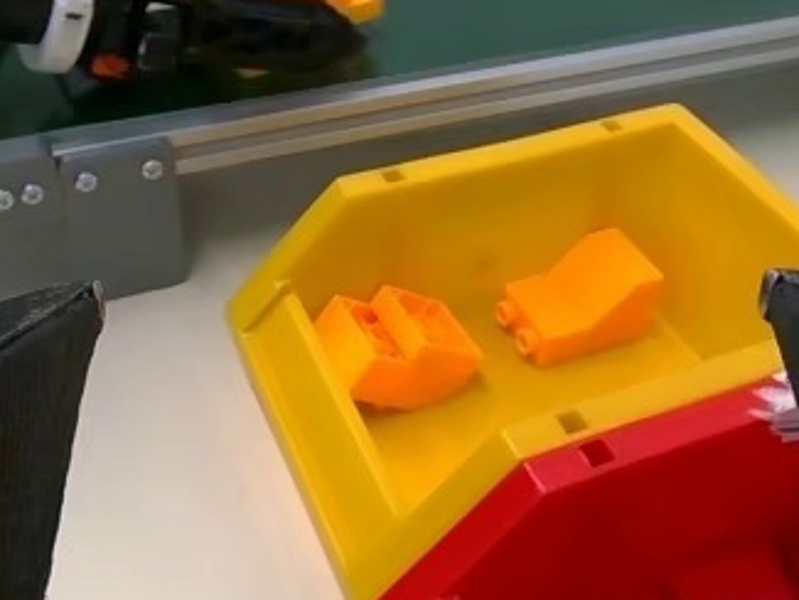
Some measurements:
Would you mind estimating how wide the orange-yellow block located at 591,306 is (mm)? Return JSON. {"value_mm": 35}
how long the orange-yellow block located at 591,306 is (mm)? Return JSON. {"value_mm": 55}
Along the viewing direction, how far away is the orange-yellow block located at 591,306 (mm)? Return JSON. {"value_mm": 343}
